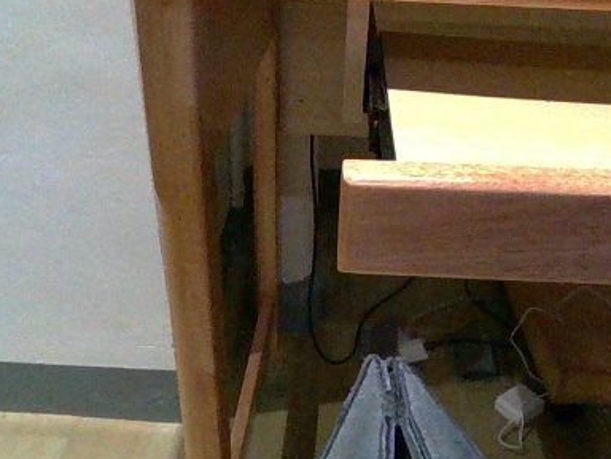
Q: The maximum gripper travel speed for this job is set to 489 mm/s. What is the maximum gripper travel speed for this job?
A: The maximum gripper travel speed is 489 mm/s.
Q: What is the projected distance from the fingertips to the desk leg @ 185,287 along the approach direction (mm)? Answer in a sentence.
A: The forward offset of the desk leg @ 185,287 from the gripper's fingertips along the gripper's axis is 350mm.
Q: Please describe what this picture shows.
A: The picture shows a wooden desk with an open drawer beside a pale wall, with cables and a white adapter-like object on the floor below and the grey tips of a gripper at the lower edge.
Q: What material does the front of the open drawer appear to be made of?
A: Brown wood
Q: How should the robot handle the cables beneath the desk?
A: Gently, without pulling or snagging them
